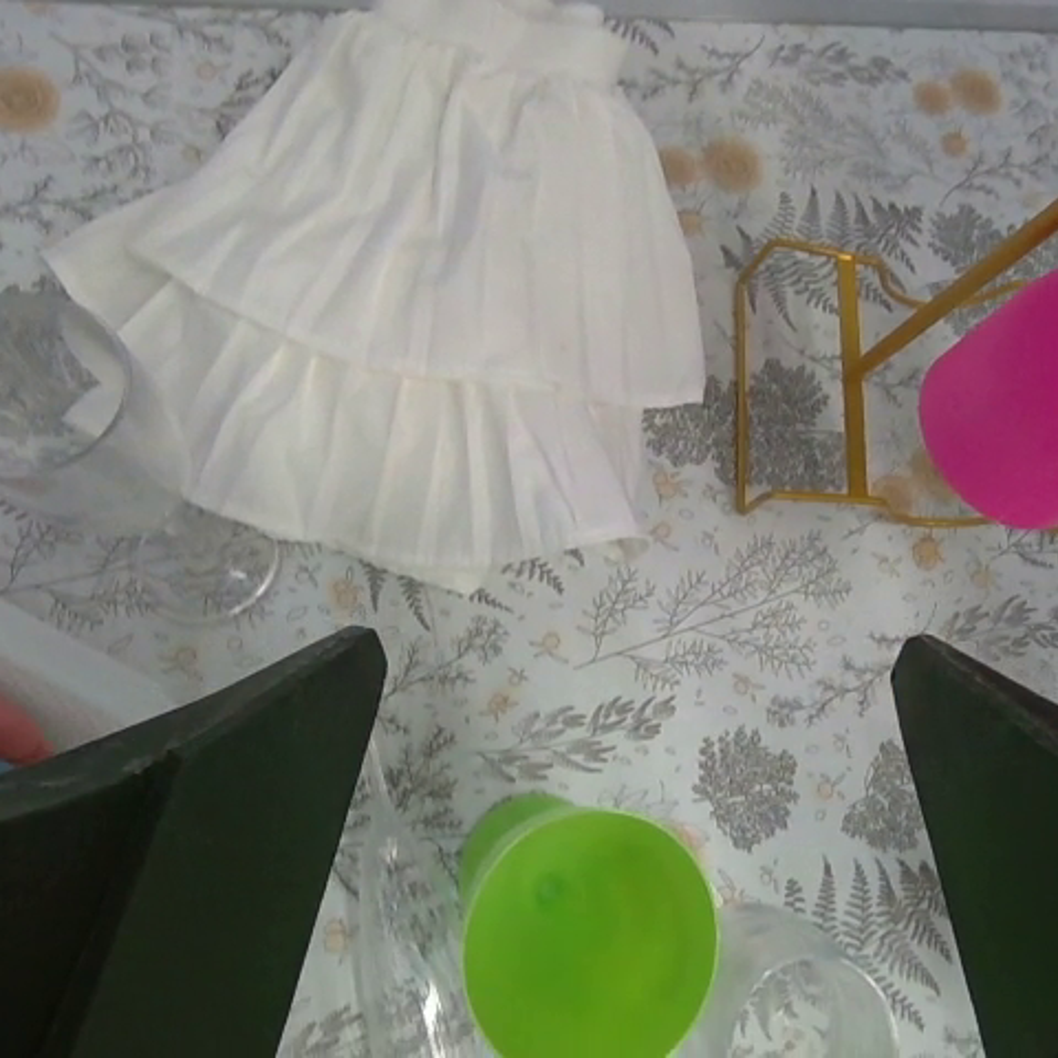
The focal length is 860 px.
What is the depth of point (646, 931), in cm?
31.8
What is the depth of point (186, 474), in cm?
29.7
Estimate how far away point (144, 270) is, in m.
0.431
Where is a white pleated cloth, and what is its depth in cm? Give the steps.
Position in the image: (411, 309)
Edge pixels: (305, 54), (475, 585)
Size in pixels = sqrt((475 - 305)^2 + (585 - 54)^2) = 558 px
True size ≈ 30.0 cm
Distance = focal length * true size / size in pixels = 860 * 30.0 / 558 = 46.2 cm
